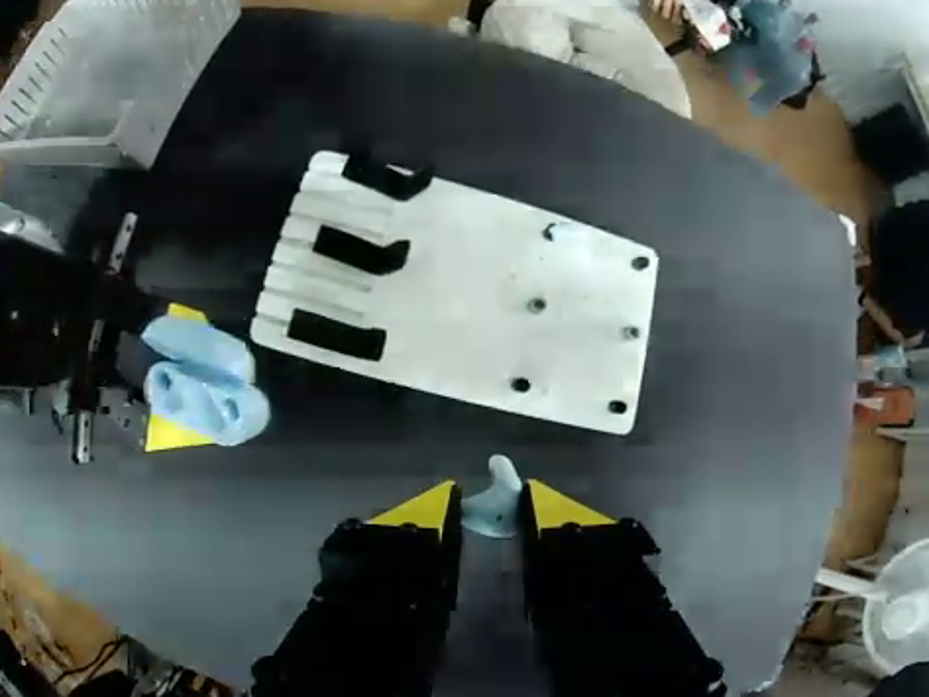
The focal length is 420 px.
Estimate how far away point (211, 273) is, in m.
0.26
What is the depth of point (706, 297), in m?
0.36
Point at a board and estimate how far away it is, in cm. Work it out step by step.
Pixel: (488, 305)
Edges: (437, 394), (490, 192)
Apparent size = sqrt((490 - 437)**2 + (394 - 192)**2) = 209 px
Actual size ~ 15.9 cm
Depth = focal length * actual size / apparent size = 420 * 15.9 / 209 = 32.0 cm
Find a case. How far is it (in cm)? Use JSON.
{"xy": [207, 385], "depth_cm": 12.4}
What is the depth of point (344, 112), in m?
0.30
